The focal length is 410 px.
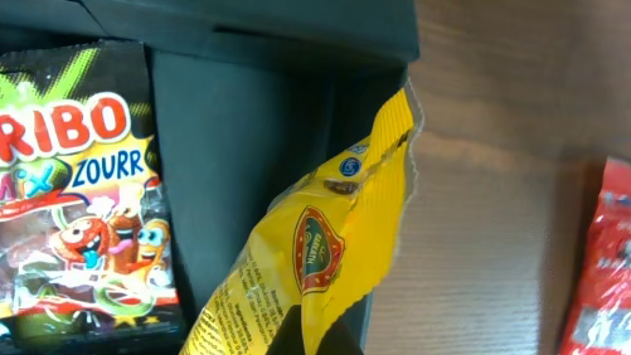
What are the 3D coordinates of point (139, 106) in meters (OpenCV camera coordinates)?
(-0.086, -0.035, 0.197)

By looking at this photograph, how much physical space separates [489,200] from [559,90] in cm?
9.3

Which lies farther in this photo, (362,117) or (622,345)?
(622,345)

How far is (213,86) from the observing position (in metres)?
0.217

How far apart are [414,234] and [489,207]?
0.060 meters

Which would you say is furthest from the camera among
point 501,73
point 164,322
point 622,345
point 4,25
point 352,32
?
point 622,345

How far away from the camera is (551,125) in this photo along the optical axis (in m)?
0.292

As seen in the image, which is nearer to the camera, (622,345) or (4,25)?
(4,25)

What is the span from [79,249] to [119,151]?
5.1cm

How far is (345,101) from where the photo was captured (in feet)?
0.736

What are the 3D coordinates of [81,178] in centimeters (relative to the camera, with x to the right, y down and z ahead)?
(-11.1, 0.0, 19.0)

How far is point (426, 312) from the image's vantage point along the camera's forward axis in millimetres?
284

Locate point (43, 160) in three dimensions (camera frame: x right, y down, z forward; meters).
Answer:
(-0.125, -0.008, 0.184)

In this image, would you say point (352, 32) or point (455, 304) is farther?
point (455, 304)

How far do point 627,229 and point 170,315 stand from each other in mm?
314

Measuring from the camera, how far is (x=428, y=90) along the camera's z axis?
258 millimetres

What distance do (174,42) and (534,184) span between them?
25.7 centimetres

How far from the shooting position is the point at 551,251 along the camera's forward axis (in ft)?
1.020

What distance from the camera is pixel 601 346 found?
0.307 m

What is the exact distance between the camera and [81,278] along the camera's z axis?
195mm

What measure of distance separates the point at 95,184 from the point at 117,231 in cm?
2.5

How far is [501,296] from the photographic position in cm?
30.3

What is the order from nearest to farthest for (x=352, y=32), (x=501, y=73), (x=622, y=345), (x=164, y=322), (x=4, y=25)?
(x=352, y=32) → (x=4, y=25) → (x=164, y=322) → (x=501, y=73) → (x=622, y=345)
